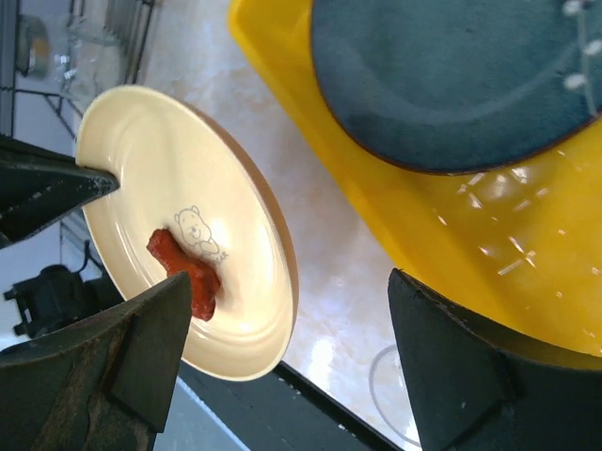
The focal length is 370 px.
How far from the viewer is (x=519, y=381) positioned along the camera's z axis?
0.206 ft

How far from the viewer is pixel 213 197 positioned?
0.222 m

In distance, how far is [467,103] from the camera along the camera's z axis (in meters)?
0.226

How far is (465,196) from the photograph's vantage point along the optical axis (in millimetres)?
245

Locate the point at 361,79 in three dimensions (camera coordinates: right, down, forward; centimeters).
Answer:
(4.4, -10.7, 26.4)

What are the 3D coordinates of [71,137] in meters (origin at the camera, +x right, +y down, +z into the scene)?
(-0.428, -0.170, 0.682)

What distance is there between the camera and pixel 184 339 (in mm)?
136

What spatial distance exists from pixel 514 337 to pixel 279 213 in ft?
0.381

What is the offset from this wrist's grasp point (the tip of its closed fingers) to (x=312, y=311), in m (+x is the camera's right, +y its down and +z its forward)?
(0.015, 0.058, 0.197)

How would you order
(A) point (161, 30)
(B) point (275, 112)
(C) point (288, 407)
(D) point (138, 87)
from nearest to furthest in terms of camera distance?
(D) point (138, 87), (B) point (275, 112), (C) point (288, 407), (A) point (161, 30)

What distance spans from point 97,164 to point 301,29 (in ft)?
0.645

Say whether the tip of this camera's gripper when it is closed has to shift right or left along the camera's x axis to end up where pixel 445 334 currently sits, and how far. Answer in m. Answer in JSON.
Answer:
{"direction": "right", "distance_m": 0.040}

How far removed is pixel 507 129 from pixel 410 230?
0.079m

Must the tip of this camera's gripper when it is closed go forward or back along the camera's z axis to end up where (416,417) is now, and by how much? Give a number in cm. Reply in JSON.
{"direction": "back", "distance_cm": 3.4}

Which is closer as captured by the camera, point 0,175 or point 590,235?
point 590,235

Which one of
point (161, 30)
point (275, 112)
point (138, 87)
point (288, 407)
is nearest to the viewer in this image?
point (138, 87)

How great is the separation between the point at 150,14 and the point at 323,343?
433 mm

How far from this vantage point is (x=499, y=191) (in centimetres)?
23.2

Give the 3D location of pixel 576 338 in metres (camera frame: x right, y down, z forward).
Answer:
(0.163, 0.065, 0.216)

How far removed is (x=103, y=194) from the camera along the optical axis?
0.896ft

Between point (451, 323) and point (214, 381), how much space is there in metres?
0.425

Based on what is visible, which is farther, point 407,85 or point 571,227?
point 407,85

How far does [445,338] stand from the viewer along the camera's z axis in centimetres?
9.3

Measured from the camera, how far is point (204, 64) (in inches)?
15.84

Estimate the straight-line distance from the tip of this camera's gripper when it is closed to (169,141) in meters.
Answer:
0.129

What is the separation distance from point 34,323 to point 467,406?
50.8 cm

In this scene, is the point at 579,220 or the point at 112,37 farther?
the point at 112,37
